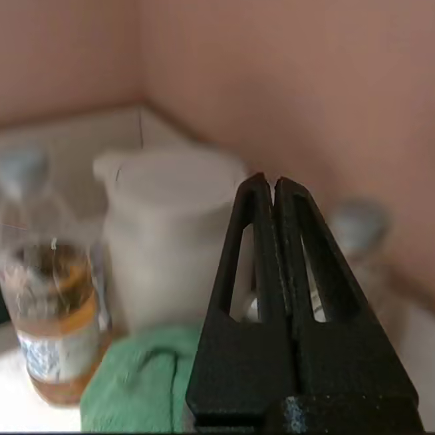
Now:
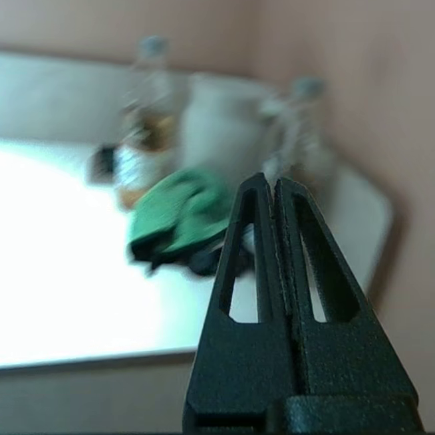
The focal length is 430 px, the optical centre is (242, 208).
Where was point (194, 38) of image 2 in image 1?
[58, 74]
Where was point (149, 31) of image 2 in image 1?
out of view
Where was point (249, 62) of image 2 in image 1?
[144, 86]
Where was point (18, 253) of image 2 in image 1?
out of view
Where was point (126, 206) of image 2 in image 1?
[54, 401]
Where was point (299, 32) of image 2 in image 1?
[243, 65]
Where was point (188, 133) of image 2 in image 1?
[126, 275]
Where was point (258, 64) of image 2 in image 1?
[163, 93]
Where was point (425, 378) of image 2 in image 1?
out of view
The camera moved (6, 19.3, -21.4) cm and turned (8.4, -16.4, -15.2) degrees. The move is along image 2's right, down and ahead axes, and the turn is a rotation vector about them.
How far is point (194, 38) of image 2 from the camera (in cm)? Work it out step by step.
In image 1: (58, 74)
Lens distortion: small
Corrected for the turn = (58, 74) rotated by (-8.4, 16.4, 15.2) degrees = (223, 123)
Disparity in y = 123 - 38 = 85 px
Pixels from centre = 123 - 208 = -85 px
Depth = (focal length * move down - pixels from centre * move ahead) / disparity = (430 * 19.3 - (-85) * (-21.4)) / 85 = (8299 - 1819) / 85 = 6480 / 85 = 76.2 cm
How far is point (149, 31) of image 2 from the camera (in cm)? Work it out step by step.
In image 1: out of view, so can't triangulate
Estimated depth: about 74.5 cm
